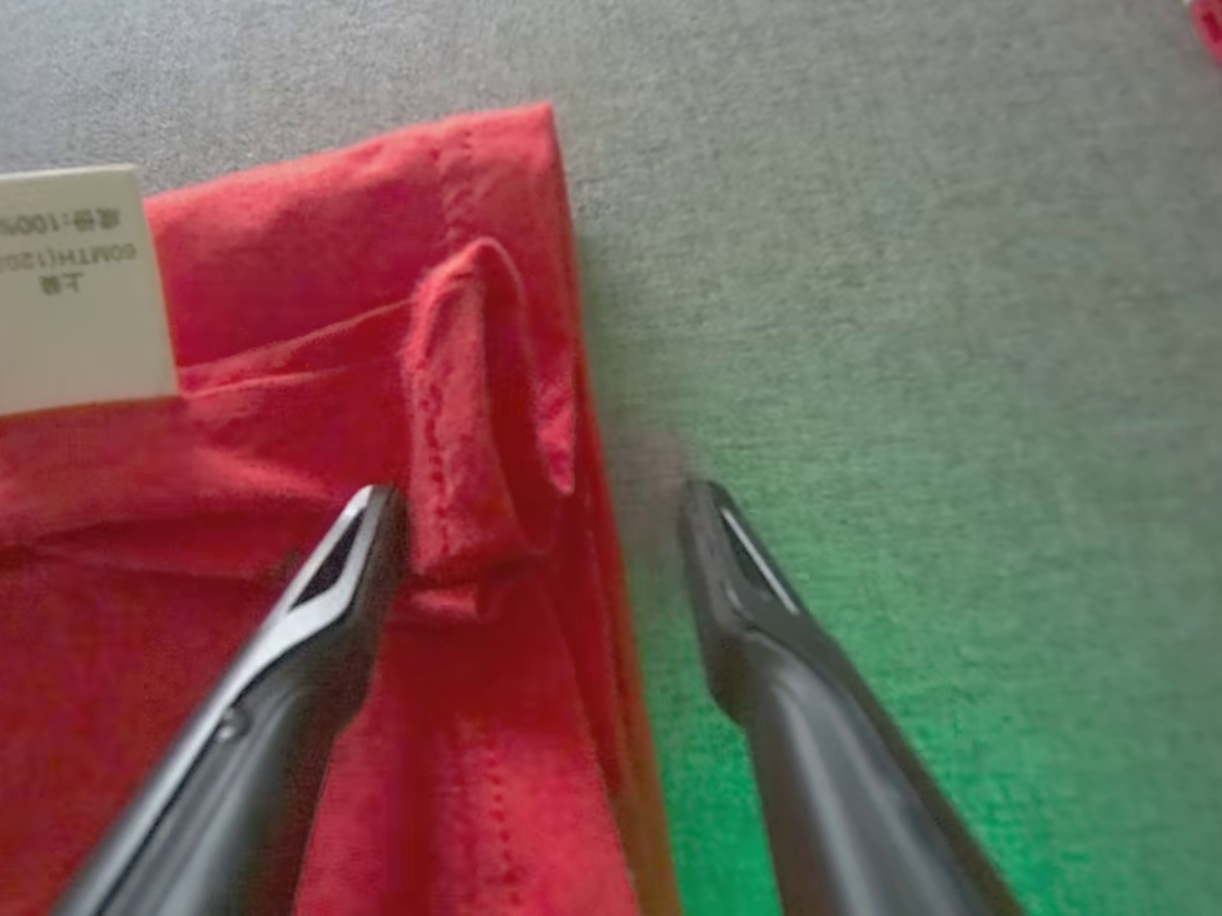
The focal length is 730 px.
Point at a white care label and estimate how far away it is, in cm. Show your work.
Position in the image: (48, 285)
Endpoints: (30, 173), (68, 406)
Size in pixels = sqrt((68 - 30)^2 + (406 - 173)^2) = 236 px
Actual size: about 3.2 cm
Depth = focal length * actual size / size in pixels = 730 * 3.2 / 236 = 9.9 cm
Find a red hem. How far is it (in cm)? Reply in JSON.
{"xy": [480, 411], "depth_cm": 9.4}
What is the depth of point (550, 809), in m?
0.090
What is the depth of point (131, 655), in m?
0.105
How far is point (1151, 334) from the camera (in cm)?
10.2
